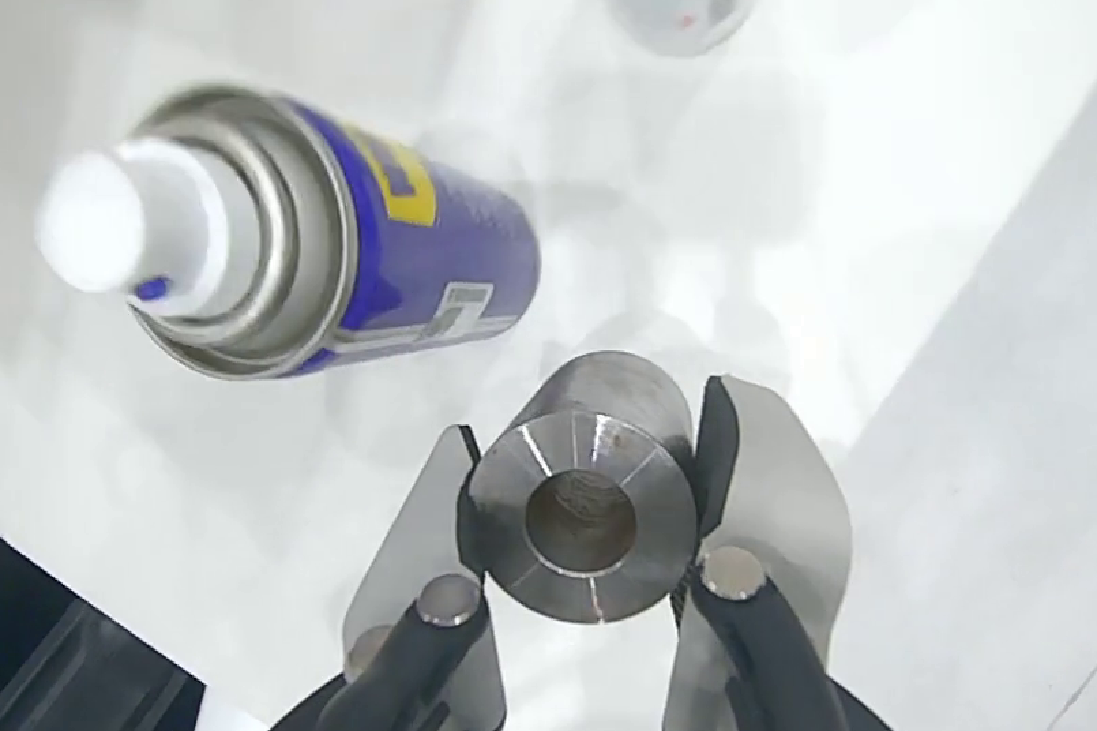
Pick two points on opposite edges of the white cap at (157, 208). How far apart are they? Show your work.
Physical size ≈ 2.0 cm
Edge pixels: (129, 293), (179, 143)
Apparent size = √((179 - 129)² + (293 - 143)²) = 158 px
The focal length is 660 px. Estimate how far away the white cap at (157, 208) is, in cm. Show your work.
Depth = focal length · physical size / apparent size = 660 · 2.0 / 158 = 8.4 cm
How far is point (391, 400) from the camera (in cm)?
19.9
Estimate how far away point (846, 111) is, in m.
0.16
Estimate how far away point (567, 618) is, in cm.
11.1
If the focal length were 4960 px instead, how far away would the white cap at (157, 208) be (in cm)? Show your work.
Depth = focal length · physical size / apparent size = 4960 · 2.0 / 158 = 62.8 cm
